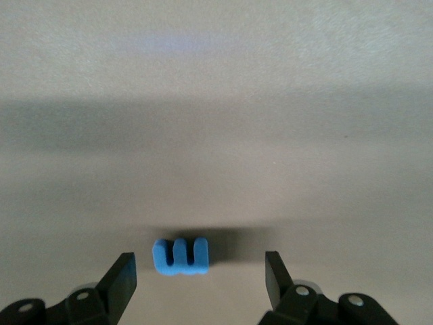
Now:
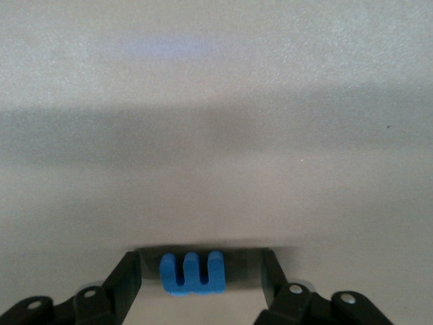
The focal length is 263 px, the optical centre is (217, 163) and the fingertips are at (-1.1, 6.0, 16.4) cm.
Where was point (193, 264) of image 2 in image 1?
[182, 250]
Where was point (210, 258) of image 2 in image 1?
[197, 244]
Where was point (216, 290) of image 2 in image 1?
[200, 270]
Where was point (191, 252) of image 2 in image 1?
[180, 238]
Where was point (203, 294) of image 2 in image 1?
[190, 273]
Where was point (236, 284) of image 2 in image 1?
[218, 263]
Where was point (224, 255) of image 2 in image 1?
[209, 241]
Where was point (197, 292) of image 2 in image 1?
[184, 272]
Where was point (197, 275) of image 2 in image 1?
[185, 257]
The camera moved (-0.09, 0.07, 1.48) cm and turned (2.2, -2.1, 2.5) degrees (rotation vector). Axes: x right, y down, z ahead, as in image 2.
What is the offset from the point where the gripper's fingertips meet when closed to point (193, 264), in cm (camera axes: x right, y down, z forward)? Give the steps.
Match in image 1: (182, 250)
Lens distortion: small
Corrected for the turn = (182, 250) rotated by (-2.2, 2.1, -2.5) degrees = (195, 262)
Parallax in x = 195 - 193 = 2 px, too small to triangulate
Depth by eye: about 14.3 cm
Right of the camera = (x - centre x) * depth / focal length = (193 - 217) * 14.3 / 263 = -1.3 cm
Down from the camera = (y - centre y) * depth / focal length = (264 - 163) * 14.3 / 263 = 5.5 cm
From the fingertips = (right, down, depth) - fingertips = (-1.3, 5.5, 14.3) - (-1.1, 6.0, 16.4) = (-0.2, -0.5, -2.1) cm
Would the fingertips close on that exact spot? yes
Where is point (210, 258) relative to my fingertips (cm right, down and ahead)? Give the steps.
Match in image 1: (197, 244)
Lens distortion: small
Corrected for the turn = (197, 244) rotated by (-2.2, 2.1, -2.5) degrees = (210, 256)
Parallax in y = 256 - 258 = -2 px, too small to triangulate
Depth by eye: about 14.4 cm
Right of the camera = (x - centre x) * depth / focal length = (210 - 217) * 14.4 / 263 = -0.4 cm
Down from the camera = (y - centre y) * depth / focal length = (258 - 163) * 14.4 / 263 = 5.2 cm
From the fingertips = (right, down, depth) - fingertips = (-0.4, 5.2, 14.4) - (-1.1, 6.0, 16.4) = (0.7, -0.8, -2.0) cm
Would the fingertips close on that exact spot? yes
